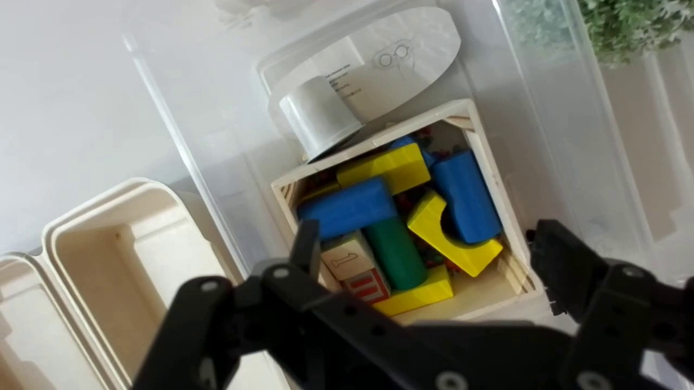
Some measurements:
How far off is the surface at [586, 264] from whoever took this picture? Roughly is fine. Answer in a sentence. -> That's 13 centimeters.
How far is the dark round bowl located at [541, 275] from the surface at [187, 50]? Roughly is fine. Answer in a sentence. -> I don't see a dark round bowl.
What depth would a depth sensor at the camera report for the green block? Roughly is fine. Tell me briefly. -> Roughly 29 centimeters.
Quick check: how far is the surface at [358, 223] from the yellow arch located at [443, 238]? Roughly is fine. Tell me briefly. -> Approximately 6 centimeters.
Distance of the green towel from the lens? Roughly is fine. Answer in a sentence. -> This photo doesn't show any green towel.
